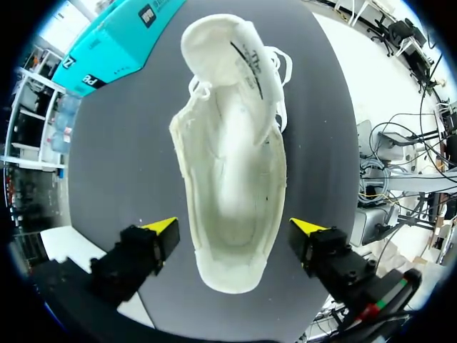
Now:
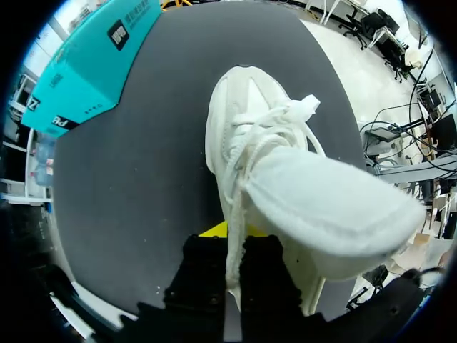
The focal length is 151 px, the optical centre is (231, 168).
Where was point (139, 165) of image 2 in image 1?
[152, 110]
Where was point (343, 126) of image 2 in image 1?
[334, 98]
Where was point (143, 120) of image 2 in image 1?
[161, 78]
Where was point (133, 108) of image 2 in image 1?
[155, 71]
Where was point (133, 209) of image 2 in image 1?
[139, 144]
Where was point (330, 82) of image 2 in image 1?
[327, 62]
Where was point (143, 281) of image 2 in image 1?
[130, 215]
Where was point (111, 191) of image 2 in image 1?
[124, 131]
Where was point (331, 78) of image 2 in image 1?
[330, 60]
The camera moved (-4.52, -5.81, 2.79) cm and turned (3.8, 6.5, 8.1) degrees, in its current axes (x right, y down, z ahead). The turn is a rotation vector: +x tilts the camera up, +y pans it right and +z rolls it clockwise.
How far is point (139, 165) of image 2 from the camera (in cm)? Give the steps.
Same point in image 1: (152, 110)
Lens distortion: too large to triangulate
Estimated depth ≈ 17.5 cm
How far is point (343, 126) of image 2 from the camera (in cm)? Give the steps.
Same point in image 1: (334, 98)
Lens distortion: too large to triangulate
Estimated depth ≈ 18.6 cm
